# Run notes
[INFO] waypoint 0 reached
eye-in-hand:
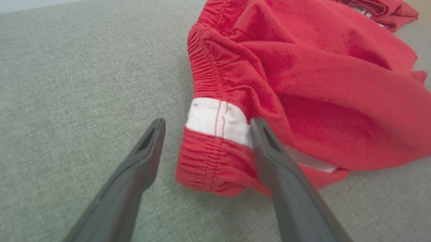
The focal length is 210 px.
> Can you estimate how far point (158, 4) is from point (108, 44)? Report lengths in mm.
I'd say 112mm.
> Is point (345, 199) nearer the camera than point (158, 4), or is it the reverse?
Point (345, 199) is closest.
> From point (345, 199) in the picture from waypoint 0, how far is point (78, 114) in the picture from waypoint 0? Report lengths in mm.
Around 181mm.
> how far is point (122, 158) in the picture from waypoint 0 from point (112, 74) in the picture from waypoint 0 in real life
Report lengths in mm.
Roughly 74mm.
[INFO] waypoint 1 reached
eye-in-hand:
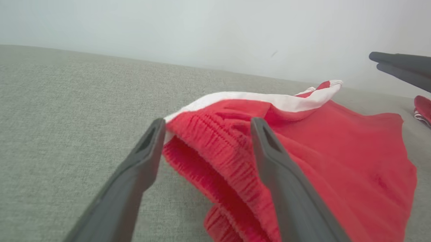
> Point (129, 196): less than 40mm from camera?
Nope
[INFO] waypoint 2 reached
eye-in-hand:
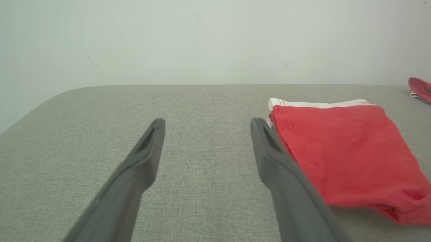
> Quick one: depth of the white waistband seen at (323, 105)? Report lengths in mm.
Approximately 299mm.
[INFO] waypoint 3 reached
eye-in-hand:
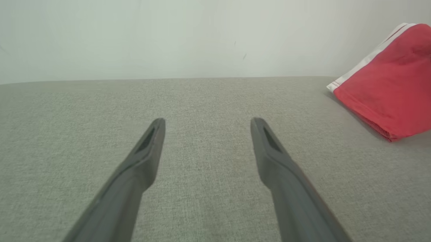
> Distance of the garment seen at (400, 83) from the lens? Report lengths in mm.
305mm.
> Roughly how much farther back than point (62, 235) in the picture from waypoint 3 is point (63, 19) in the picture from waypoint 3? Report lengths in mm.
About 290mm further away.
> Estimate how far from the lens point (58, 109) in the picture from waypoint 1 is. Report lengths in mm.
Looks like 191mm.
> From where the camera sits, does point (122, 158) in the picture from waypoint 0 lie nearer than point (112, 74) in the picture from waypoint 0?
Yep
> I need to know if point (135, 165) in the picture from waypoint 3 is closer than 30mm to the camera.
Nope
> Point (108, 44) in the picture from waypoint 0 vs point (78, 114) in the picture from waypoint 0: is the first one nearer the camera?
Nope
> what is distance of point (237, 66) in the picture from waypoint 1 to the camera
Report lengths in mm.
526mm, roughly.
